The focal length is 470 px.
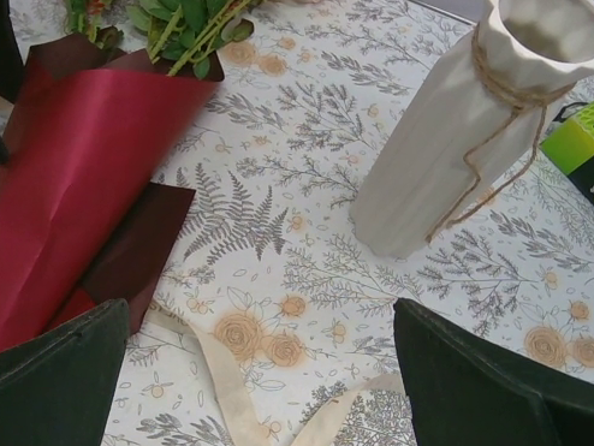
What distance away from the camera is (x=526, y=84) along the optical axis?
0.254 meters

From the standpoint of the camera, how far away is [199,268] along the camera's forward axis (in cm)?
41.0

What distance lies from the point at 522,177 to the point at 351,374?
0.287 metres

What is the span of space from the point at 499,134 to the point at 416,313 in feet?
0.615

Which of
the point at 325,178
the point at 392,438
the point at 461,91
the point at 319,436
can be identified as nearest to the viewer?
the point at 461,91

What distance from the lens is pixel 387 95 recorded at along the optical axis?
535mm

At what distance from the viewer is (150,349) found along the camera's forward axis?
37.3 centimetres

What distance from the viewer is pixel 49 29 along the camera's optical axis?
1.629 feet

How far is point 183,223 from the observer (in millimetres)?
418

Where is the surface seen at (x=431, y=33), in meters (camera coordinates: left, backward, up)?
(-0.160, -0.590, 0.228)

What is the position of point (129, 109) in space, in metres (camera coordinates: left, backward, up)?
(0.132, -0.367, 0.089)

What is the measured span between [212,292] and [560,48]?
299 mm

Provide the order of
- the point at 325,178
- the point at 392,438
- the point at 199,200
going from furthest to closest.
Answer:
1. the point at 325,178
2. the point at 199,200
3. the point at 392,438

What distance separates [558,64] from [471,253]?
0.832 ft

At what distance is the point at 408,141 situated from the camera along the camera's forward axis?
33.2cm

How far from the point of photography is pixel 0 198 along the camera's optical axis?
33.5 centimetres

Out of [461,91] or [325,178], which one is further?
[325,178]

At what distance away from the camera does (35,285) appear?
330 millimetres

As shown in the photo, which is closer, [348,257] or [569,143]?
[348,257]

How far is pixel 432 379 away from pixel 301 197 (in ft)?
1.151

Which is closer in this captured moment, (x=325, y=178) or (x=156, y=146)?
(x=156, y=146)

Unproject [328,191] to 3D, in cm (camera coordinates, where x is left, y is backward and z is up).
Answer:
(-3.0, -46.8, 3.0)

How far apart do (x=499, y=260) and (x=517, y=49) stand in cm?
27.2
